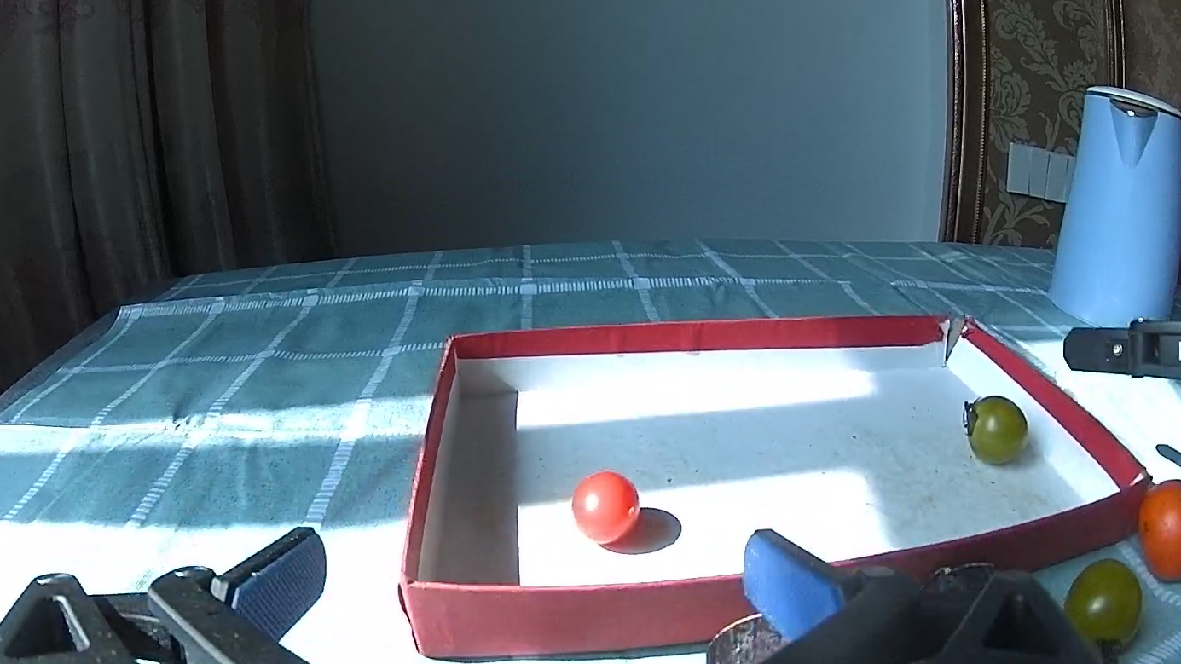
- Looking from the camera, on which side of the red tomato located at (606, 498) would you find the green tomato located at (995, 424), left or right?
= right
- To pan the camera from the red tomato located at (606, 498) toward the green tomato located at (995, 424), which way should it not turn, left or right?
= left
